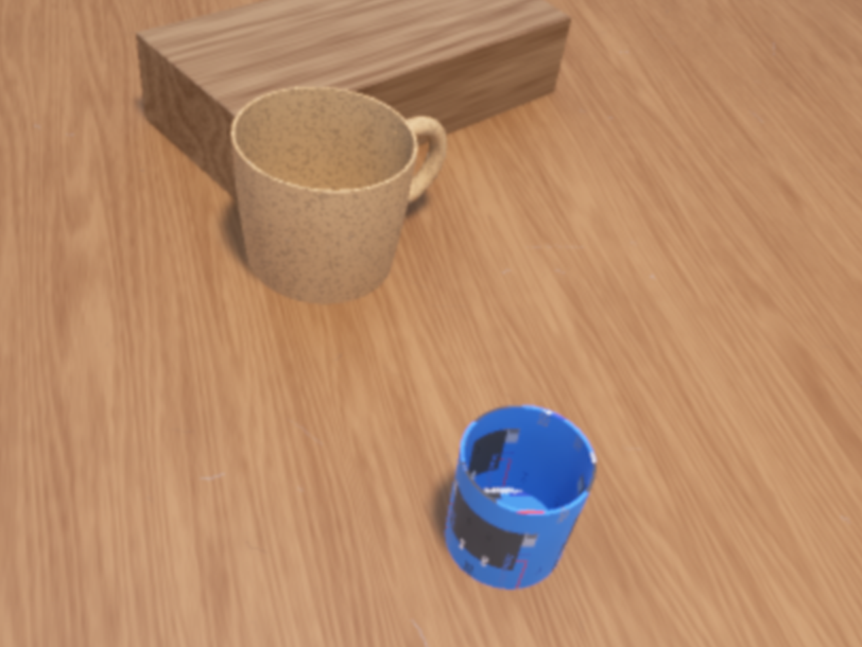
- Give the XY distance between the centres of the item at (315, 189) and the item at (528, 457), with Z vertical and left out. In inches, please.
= 7.7
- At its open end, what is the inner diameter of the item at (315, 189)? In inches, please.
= 3.4
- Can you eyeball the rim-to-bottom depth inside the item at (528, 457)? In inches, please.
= 2.1
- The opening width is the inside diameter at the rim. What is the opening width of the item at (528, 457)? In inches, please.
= 2.0
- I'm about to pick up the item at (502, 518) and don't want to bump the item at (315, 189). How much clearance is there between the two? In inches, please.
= 4.9
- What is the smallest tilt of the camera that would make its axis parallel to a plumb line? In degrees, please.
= 46
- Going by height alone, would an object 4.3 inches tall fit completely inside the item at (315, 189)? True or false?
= false
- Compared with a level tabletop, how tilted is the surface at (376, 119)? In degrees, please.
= 88
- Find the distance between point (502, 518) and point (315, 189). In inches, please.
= 7.0
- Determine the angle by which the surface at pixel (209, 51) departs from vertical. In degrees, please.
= 90
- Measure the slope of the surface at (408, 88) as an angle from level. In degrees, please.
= 90
